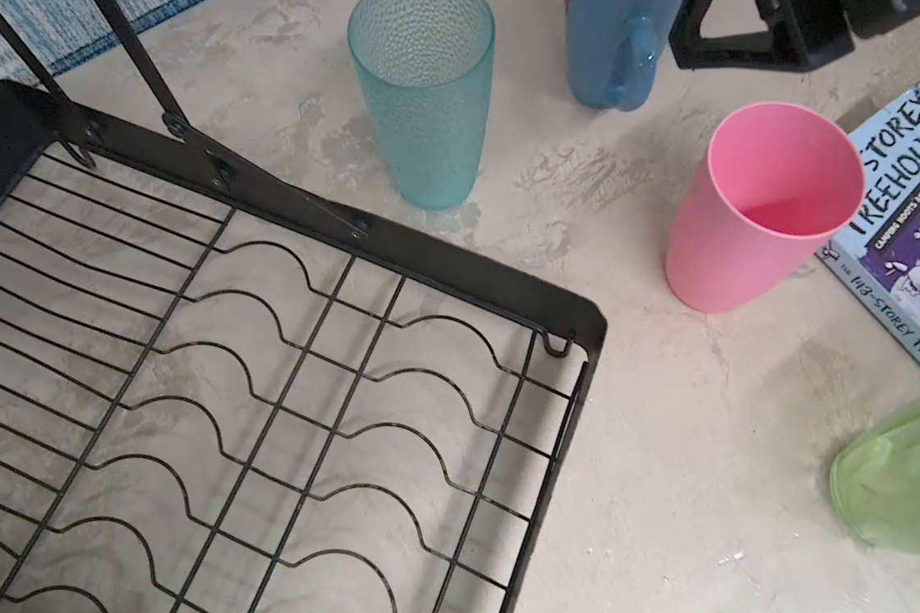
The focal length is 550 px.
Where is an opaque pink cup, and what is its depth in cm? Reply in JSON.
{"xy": [775, 195], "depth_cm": 32.9}
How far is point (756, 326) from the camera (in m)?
0.360
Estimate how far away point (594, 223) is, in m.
0.380
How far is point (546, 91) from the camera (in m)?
0.415
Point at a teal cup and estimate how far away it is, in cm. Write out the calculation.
Position in the image: (421, 25)
Opposite edges: (362, 91), (490, 91)
Apparent span = 490 - 362 = 128 px
Actual span: about 6.9 cm
Distance from the camera = focal length * actual span / apparent span = 550 * 6.9 / 128 = 29.6 cm
